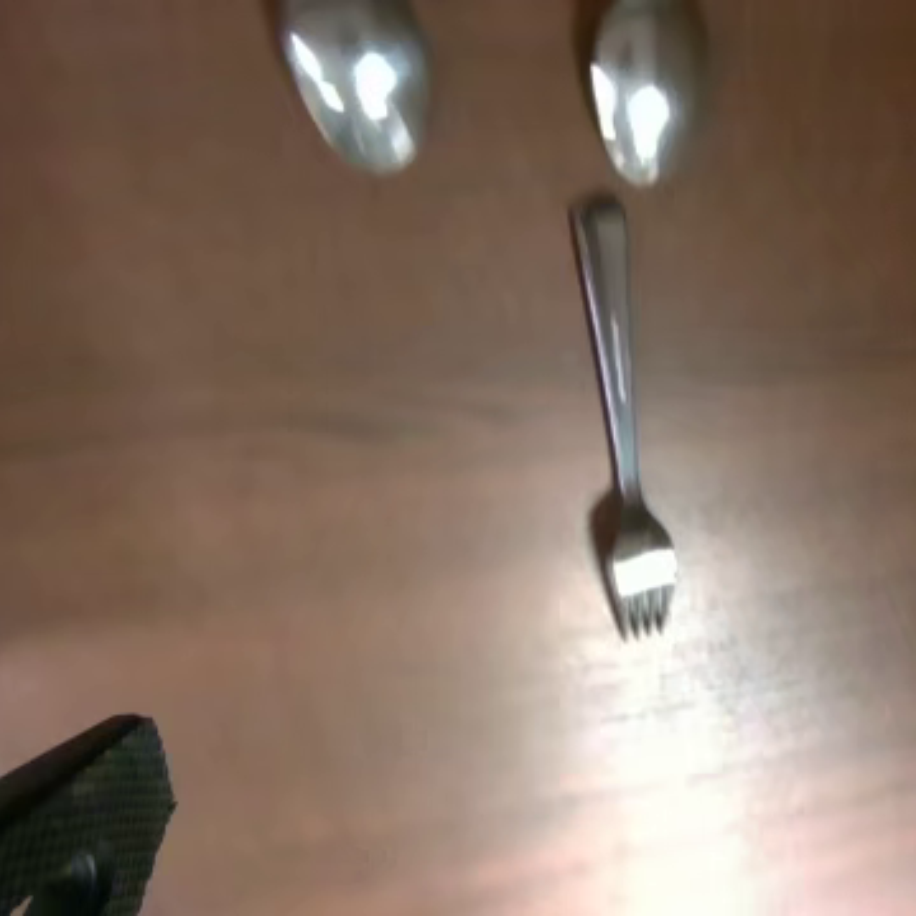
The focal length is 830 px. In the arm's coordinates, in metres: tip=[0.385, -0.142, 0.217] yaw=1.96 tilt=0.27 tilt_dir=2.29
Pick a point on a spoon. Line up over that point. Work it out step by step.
Spoon: pixel (352, 39)
Where the gripper would land: (402, 349)
Error right in the picture ≈ -0.010 m
Error up in the picture ≈ 0.101 m
Picture right, in the arm's axes = (cos(yaw), sin(yaw)) = (cos(1.96), sin(1.96)) = (-0.379, 0.925)
Picture up, in the arm's axes = (-sin(yaw), cos(yaw)) = (-0.925, -0.379)
Move = error right · picture right + error up · picture up = -0.010 · (-0.379, 0.925) + 0.101 · (-0.925, -0.379) = (-0.090, -0.048) m
Target = tip + move = (0.385, -0.142) + (-0.090, -0.048) = (0.295, -0.190) m
Distance to move = √((-0.090)² + (-0.048)²) = 0.102 m
Lined up before the move (within 0.02 m)? 0.102 ≥ 0.02, so no
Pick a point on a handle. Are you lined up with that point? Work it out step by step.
Handle: pixel (596, 217)
Where the gripper would land: (402, 349)
Error right in the picture ≈ 0.072 m
Error up in the picture ≈ 0.045 m
Picture right, in the arm's axes = (cos(yaw), sin(yaw)) = (cos(1.96), sin(1.96)) = (-0.379, 0.925)
Picture up, in the arm's axes = (-sin(yaw), cos(yaw)) = (-0.925, -0.379)
Move = error right · picture right + error up · picture up = 0.072 · (-0.379, 0.925) + 0.045 · (-0.925, -0.379) = (-0.069, 0.050) m
Target = tip + move = (0.385, -0.142) + (-0.069, 0.050) = (0.316, -0.092) m
Distance to move = √((-0.069)² + 0.050²) = 0.085 m
Lined up (within 0.02 m)? 0.085 ≥ 0.02, so no
